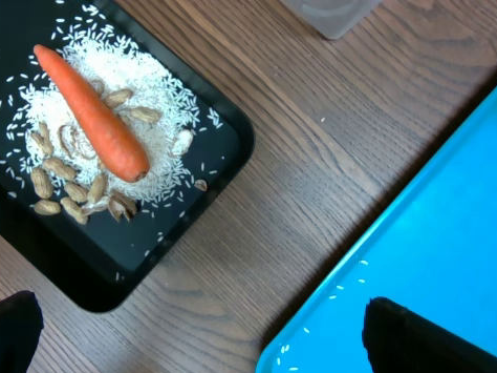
Is the black tray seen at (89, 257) rightward of where the gripper currently is? (yes/no) no
Is the carrot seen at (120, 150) positioned to the left or right of the gripper in this frame? left
What's the approach-axis offset to the black tray from the fingertips? Looks like 16.1 cm.
